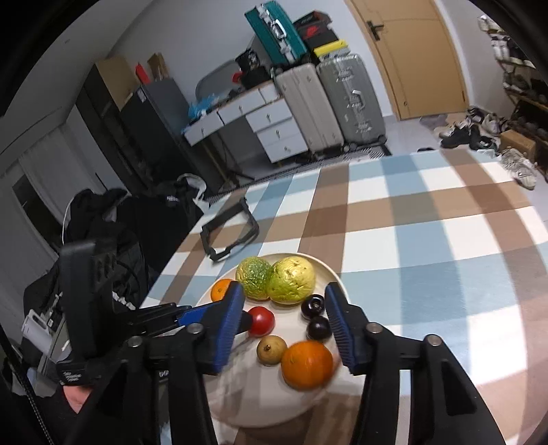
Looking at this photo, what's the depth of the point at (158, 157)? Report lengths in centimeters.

182 centimeters

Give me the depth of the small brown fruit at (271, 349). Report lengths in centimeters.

16 centimeters

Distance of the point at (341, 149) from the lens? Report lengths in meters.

1.51 meters

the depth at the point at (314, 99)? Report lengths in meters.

1.27 meters

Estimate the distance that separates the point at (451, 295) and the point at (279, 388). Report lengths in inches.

7 inches

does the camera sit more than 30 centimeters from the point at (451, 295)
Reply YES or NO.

NO

